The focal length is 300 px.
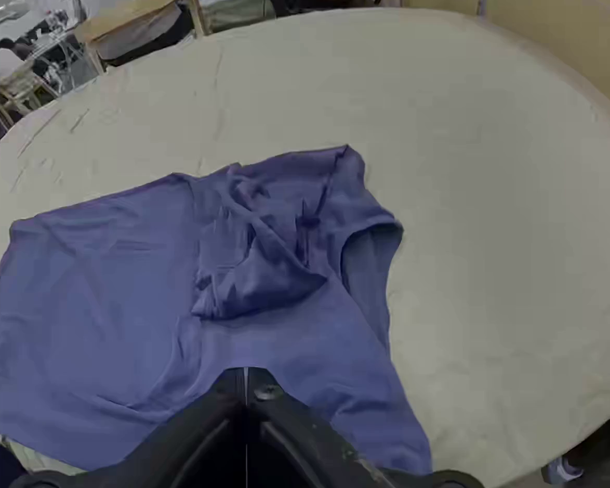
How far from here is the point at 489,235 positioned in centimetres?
25.6

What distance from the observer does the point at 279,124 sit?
387mm

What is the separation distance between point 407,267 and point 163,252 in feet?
0.77

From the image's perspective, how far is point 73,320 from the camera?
0.24 m

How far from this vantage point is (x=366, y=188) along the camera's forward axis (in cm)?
30.1

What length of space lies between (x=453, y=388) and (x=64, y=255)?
44.3 centimetres

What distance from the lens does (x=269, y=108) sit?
41.7cm

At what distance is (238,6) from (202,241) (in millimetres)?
1925

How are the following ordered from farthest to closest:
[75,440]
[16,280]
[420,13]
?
[420,13]
[16,280]
[75,440]

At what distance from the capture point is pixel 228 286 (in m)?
0.23

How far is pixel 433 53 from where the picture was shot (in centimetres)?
51.5

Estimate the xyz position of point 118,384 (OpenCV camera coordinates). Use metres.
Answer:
(-0.156, 0.125, 0.201)

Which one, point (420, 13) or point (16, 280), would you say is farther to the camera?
point (420, 13)

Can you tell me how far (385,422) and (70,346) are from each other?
0.30 meters

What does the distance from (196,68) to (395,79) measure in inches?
17.92

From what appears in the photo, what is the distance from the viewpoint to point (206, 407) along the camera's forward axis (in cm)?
7.5

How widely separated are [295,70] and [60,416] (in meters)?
0.63

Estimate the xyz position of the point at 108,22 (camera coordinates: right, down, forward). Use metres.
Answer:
(-0.691, -0.853, 0.725)

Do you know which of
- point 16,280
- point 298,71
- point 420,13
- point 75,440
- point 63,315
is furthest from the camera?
point 420,13

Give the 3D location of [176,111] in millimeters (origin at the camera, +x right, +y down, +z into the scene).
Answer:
(-223, -242, 461)

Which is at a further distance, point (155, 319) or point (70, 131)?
point (70, 131)

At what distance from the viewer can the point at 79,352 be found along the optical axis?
219mm

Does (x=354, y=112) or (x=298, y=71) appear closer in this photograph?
(x=354, y=112)
